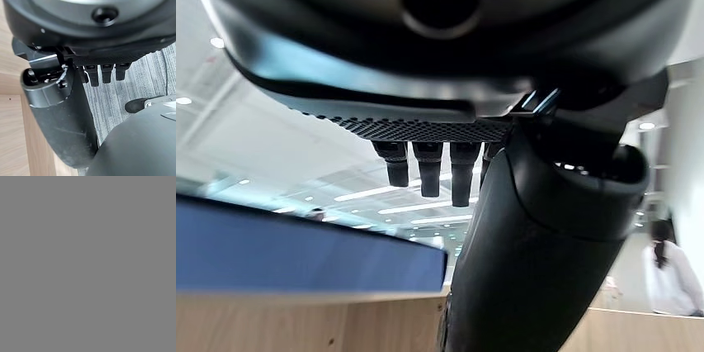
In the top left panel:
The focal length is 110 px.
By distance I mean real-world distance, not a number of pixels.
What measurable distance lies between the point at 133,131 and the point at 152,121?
0.019m

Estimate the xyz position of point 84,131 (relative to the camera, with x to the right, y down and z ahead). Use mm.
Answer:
(-3, 32, 81)

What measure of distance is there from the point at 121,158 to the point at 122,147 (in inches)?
0.41

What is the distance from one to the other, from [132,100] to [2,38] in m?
0.551

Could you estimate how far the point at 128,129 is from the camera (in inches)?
4.08

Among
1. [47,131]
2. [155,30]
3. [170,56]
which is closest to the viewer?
[155,30]

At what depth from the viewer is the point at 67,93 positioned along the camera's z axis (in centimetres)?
6.5

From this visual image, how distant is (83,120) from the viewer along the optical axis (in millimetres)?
78

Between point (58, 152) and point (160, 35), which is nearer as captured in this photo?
point (160, 35)

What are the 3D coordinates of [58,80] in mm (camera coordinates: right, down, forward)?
(-16, -4, 62)

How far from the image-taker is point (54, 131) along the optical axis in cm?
7.6

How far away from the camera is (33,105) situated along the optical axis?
0.067 meters

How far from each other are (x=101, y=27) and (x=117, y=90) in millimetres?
575

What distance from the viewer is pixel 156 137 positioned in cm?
6.7

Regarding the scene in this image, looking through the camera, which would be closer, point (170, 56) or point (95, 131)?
point (95, 131)

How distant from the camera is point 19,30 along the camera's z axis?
2.00 inches

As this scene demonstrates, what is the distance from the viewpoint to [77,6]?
4.3 centimetres

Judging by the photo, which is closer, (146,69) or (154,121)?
(154,121)

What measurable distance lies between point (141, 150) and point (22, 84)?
0.080 meters

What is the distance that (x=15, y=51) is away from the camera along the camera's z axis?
0.062 m

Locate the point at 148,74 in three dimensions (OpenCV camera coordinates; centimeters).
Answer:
(29.9, -6.8, 54.1)

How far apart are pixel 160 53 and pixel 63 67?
0.609 meters

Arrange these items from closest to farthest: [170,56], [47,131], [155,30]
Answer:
[155,30]
[47,131]
[170,56]
